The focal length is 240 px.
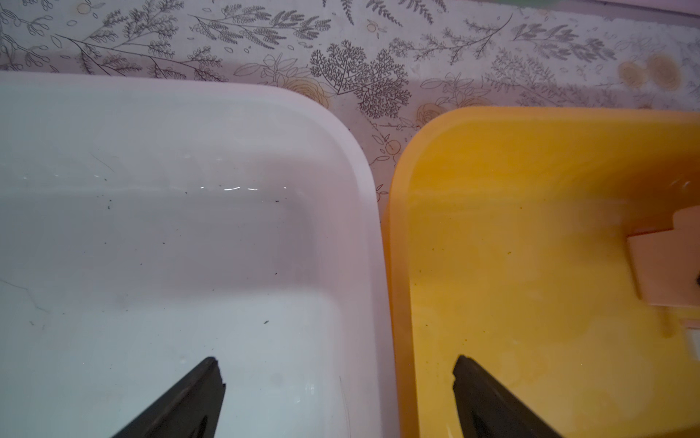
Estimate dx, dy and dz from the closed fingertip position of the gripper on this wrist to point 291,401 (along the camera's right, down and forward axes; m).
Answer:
(-0.031, 0.052, 0.057)

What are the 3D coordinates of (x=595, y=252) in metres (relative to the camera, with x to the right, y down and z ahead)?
(0.200, 0.018, 0.190)

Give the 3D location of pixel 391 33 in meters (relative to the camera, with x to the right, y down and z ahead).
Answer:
(0.042, -0.151, 0.204)

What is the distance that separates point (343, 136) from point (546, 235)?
0.593 ft

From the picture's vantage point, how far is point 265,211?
0.169m

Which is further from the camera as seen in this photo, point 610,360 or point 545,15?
point 545,15

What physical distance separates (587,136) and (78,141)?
0.912 feet

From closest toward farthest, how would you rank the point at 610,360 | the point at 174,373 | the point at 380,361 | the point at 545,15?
the point at 380,361 < the point at 174,373 < the point at 610,360 < the point at 545,15

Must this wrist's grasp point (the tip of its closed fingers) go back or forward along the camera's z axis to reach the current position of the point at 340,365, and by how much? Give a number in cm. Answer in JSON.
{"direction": "forward", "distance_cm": 6.4}

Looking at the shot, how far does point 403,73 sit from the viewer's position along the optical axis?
19.9 centimetres

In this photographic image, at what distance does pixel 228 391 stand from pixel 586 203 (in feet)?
0.961

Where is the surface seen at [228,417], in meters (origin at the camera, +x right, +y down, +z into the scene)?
(-0.068, 0.108, 0.148)

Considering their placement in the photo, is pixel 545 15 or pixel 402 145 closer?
pixel 402 145

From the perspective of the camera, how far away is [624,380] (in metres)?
0.178

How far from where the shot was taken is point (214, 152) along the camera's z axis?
0.144m

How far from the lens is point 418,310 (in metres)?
0.169

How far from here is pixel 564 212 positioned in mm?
192

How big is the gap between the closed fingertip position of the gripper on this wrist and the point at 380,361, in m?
0.017

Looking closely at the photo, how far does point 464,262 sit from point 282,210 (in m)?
0.136

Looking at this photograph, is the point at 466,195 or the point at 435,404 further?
the point at 466,195

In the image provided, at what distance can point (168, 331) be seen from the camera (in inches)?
5.94

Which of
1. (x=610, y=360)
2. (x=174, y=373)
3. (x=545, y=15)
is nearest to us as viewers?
(x=174, y=373)

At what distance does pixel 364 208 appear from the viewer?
10.7cm

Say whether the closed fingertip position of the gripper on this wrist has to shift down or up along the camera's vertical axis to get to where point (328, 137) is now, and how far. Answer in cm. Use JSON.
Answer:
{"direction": "up", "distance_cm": 9.1}

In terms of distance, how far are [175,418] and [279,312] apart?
0.298 ft

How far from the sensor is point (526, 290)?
0.589 ft

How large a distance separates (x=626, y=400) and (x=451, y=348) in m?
0.137
